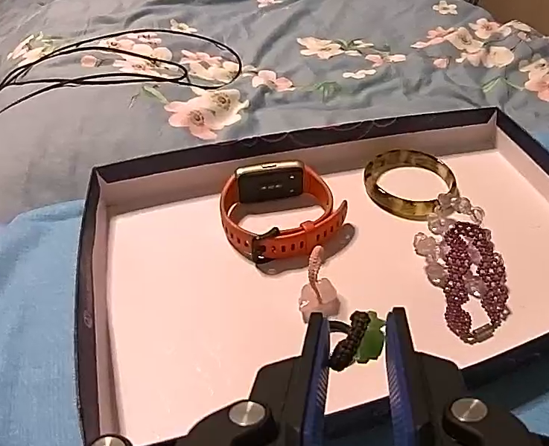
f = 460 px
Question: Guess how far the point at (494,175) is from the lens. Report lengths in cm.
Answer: About 30.5 centimetres.

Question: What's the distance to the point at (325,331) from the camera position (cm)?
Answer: About 11.5 centimetres.

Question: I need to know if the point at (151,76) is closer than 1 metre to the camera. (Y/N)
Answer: Y.

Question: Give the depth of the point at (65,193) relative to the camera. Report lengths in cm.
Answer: About 42.8 centimetres.

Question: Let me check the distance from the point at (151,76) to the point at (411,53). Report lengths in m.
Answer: About 0.480 metres.

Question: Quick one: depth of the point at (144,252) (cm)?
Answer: About 26.2 centimetres.

